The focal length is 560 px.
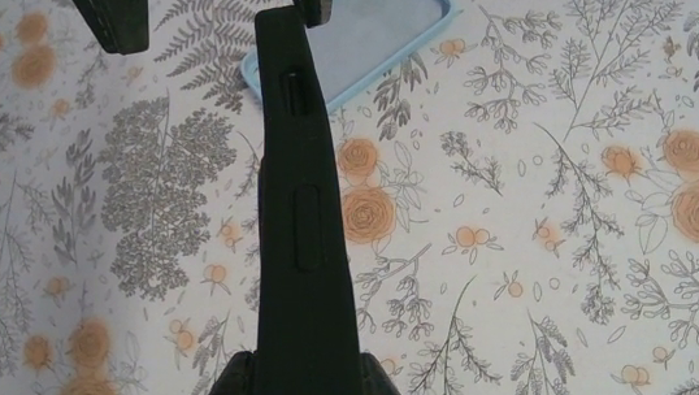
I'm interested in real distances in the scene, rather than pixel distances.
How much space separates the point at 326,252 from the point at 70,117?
41.0 centimetres

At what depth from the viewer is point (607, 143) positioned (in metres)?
0.373

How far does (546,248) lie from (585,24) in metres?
0.164

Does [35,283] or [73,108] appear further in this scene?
[73,108]

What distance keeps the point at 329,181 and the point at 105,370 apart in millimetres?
331

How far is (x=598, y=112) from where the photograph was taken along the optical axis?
1.249 ft

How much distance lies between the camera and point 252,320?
1.179 feet

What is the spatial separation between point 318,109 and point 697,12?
1.282ft

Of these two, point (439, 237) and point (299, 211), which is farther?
point (439, 237)

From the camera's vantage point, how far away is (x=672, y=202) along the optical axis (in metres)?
0.358

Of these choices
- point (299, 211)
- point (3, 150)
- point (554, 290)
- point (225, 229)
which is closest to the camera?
point (299, 211)

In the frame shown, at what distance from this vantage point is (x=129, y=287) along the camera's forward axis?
37.5cm

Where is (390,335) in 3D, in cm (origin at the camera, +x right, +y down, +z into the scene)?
(2.4, 8.4, 34.9)

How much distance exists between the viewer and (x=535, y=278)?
0.351m

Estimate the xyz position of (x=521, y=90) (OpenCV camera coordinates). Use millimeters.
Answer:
(115, -73, 391)

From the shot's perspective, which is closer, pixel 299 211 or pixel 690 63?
pixel 299 211

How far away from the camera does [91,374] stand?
0.359m

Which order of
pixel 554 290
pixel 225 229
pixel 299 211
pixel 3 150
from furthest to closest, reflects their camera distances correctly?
pixel 3 150, pixel 225 229, pixel 554 290, pixel 299 211

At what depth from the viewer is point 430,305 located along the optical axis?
0.352 metres

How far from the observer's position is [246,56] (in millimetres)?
412

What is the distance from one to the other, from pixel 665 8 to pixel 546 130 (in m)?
0.123

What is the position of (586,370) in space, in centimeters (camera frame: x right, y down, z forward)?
(13.2, 9.8, 33.3)
